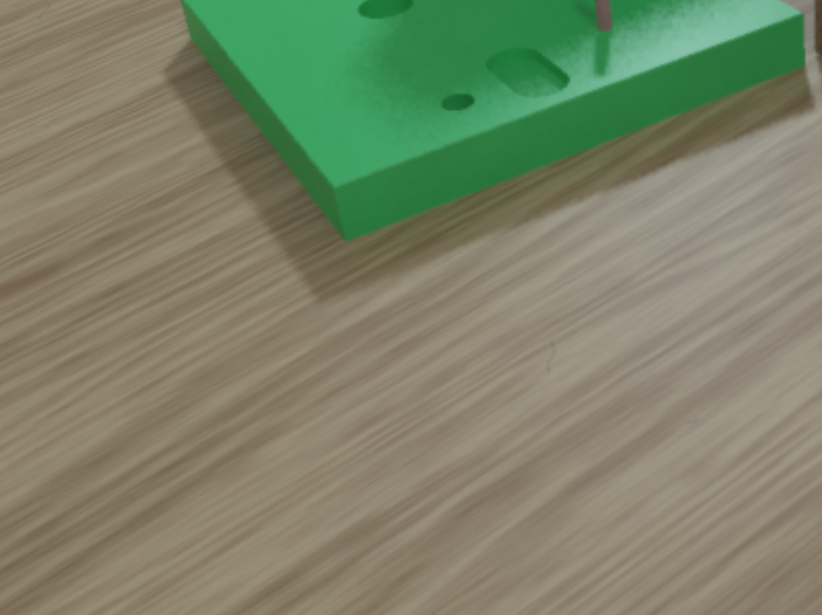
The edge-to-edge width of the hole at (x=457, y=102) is 1.1cm.
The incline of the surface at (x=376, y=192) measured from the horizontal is 90°.
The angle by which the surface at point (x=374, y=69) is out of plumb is 90°.
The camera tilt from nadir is 53°.
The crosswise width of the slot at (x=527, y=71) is 1.9cm.
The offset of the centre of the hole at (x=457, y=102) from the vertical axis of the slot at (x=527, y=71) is 2.7cm.
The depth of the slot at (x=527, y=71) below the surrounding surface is 0.4cm.
